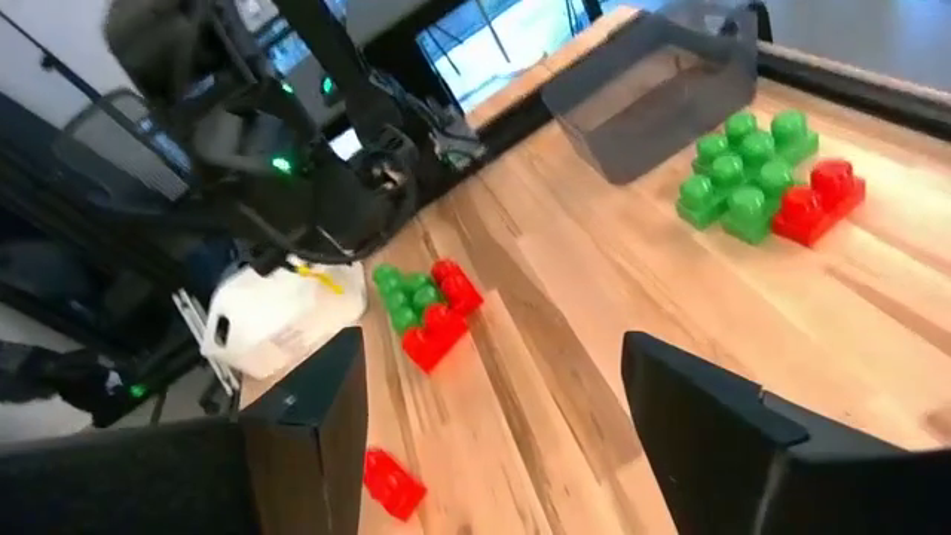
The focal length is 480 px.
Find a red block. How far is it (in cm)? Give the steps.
Position in the image: (820, 202)
Edge pixels: (802, 186), (834, 224)
Apparent size = √((834 - 802)² + (224 - 186)²) = 50 px
Actual size ≈ 3.9 cm
Depth = focal length × actual size / apparent size = 480 × 3.9 / 50 = 37.4 cm
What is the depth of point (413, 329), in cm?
48.3
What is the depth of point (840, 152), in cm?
41.0
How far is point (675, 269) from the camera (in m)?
0.418
